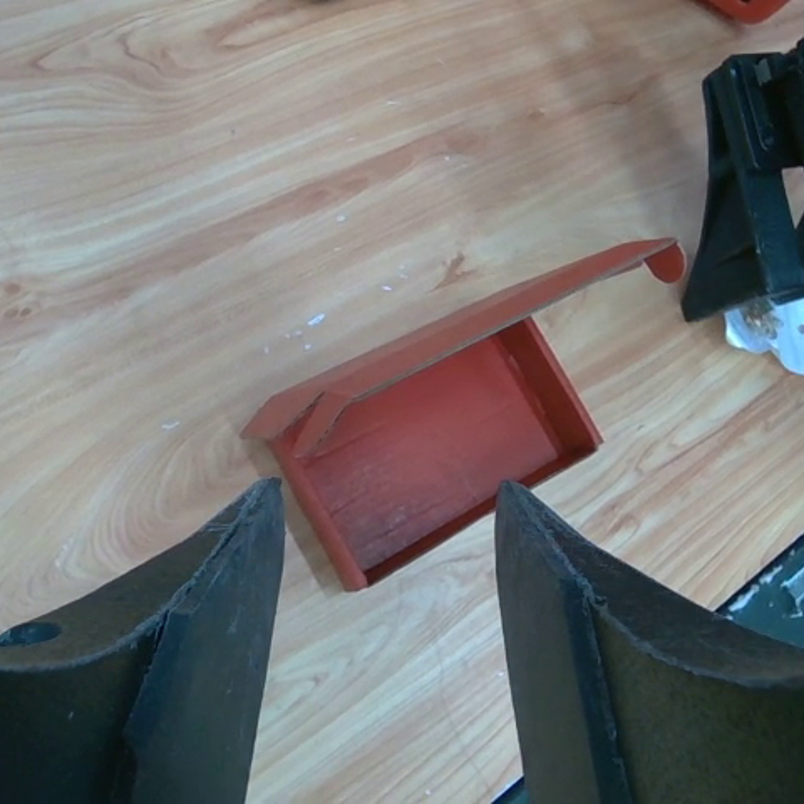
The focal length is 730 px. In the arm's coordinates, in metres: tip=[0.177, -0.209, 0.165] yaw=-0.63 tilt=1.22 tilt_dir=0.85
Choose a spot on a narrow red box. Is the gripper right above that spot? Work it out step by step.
Narrow red box: at (448, 414)
Where the gripper would land: (293, 569)
Gap right in the picture ≈ 0.066 m
Gap up in the picture ≈ 0.071 m
Picture right, in the arm's axes = (cos(yaw), sin(yaw)) = (cos(-0.63), sin(-0.63)) = (0.808, -0.589)
Picture up, in the arm's axes = (-sin(yaw), cos(yaw)) = (0.589, 0.808)
Move = gap right × picture right + gap up × picture up = 0.066 × (0.808, -0.589) + 0.071 × (0.589, 0.808) = (0.095, 0.018) m
New position = tip + move = (0.177, -0.209) + (0.095, 0.018) = (0.272, -0.191) m
Distance to move = √(0.095² + 0.018²) = 0.097 m
Lined up (within 0.02 m)? 0.097 ≥ 0.02, so no
